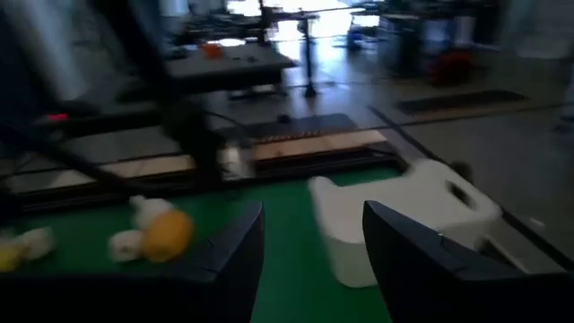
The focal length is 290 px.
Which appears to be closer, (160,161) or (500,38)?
(160,161)

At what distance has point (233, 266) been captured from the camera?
66 mm

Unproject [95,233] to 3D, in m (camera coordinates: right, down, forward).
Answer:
(-0.313, 0.113, 0.466)

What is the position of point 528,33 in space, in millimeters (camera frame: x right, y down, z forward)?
(3376, -1829, 4071)

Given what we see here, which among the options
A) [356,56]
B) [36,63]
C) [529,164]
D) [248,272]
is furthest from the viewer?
[356,56]

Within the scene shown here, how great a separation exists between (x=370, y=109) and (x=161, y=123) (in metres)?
3.060

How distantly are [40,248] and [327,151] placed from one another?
20.01 inches

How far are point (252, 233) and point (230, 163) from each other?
0.516 m

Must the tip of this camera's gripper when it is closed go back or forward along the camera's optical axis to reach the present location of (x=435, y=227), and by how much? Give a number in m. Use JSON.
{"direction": "forward", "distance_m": 0.201}

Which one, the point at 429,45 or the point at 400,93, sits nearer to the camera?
the point at 400,93

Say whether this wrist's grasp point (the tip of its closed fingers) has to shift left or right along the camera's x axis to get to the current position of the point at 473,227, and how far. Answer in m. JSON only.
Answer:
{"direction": "right", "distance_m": 0.193}

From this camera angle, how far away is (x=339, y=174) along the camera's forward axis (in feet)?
1.852

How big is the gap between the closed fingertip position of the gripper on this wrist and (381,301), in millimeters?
271

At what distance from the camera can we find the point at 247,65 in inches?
35.98

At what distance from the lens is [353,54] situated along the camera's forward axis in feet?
16.660

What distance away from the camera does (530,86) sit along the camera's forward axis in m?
3.457

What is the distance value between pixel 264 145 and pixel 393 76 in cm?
410.8

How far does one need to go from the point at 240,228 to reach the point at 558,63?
565.9cm

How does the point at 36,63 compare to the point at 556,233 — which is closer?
the point at 556,233

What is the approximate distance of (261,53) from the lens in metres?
1.071

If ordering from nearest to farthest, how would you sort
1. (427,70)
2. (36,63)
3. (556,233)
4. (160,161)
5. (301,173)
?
1. (301,173)
2. (160,161)
3. (556,233)
4. (36,63)
5. (427,70)

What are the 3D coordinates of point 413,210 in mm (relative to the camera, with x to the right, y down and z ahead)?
(188, 71, 439)

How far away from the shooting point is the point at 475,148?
90.86 inches

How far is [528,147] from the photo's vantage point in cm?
224.5

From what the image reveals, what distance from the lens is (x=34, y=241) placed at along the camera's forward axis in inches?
16.17

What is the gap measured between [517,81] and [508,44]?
0.962m

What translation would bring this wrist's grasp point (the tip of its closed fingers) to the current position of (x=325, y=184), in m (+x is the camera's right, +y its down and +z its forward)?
(0.039, 0.011, 0.294)
